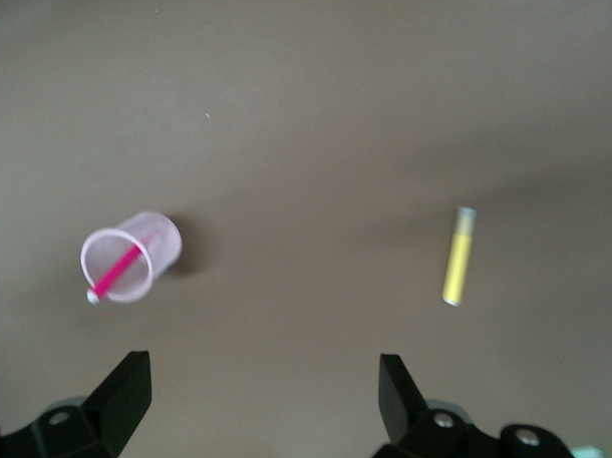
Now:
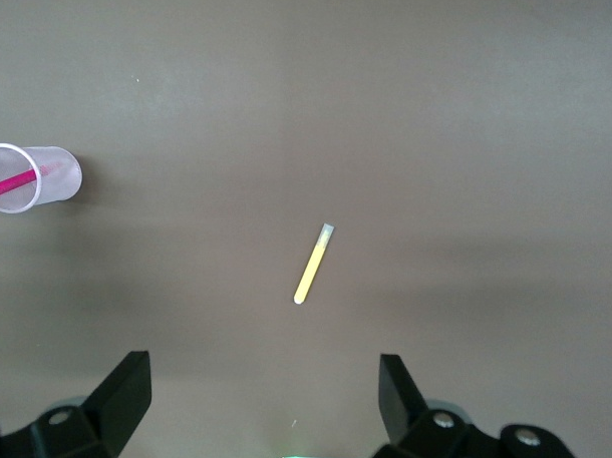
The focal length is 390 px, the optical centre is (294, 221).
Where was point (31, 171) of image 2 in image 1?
[134, 247]
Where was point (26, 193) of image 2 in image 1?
[137, 271]
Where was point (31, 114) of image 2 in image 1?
[111, 187]
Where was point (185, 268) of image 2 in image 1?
[315, 298]
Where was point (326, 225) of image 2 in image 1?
[463, 210]
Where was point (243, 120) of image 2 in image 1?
[335, 121]
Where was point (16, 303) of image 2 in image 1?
[156, 375]
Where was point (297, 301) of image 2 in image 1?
[447, 299]
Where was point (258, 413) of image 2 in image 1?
hidden
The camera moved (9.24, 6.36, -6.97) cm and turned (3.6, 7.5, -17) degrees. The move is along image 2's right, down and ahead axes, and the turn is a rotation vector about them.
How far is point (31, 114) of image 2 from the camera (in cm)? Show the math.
In image 1: (111, 187)
Lens distortion: small
With the camera's turn undone = (111, 187) rotated by (-3.6, -7.5, 17) degrees = (63, 147)
Shift in y = 147 - 114 = 33 px
Pixels from centre = 147 - 221 = -74 px
Depth = (focal length * move down - pixels from centre * move ahead) / shift = (390 * 6.36 - (-74) * (-6.97)) / 33 = (2480.4 - 515.78) / 33 = 1964.62 / 33 = 59.5 cm
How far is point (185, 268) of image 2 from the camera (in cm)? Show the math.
In image 1: (315, 298)
Lens distortion: small
With the camera's turn undone = (315, 298) rotated by (-3.6, -7.5, 17) degrees = (237, 319)
Shift in x = 237 - 185 = 52 px
Pixels from centre = 237 - 294 = -57 px
Depth = (focal length * move right - pixels from centre * move ahead) / shift = (390 * 9.24 - (-57) * (-6.97)) / 52 = (3603.6 - 397.29) / 52 = 3206.31 / 52 = 61.7 cm
